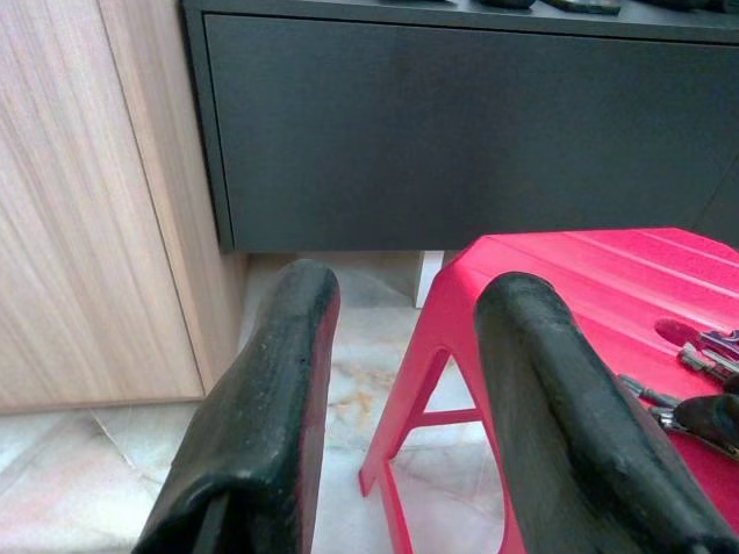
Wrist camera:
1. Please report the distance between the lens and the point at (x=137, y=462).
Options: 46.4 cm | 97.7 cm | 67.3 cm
67.3 cm
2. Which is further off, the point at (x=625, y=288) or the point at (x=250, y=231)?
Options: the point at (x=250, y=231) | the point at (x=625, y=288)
the point at (x=250, y=231)
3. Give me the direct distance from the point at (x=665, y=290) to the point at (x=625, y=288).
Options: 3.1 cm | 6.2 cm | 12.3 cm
3.1 cm
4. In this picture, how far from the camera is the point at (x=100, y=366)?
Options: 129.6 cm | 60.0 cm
60.0 cm
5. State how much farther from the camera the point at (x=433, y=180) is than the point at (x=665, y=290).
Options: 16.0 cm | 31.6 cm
31.6 cm
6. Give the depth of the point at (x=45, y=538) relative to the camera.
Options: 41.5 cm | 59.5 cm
59.5 cm
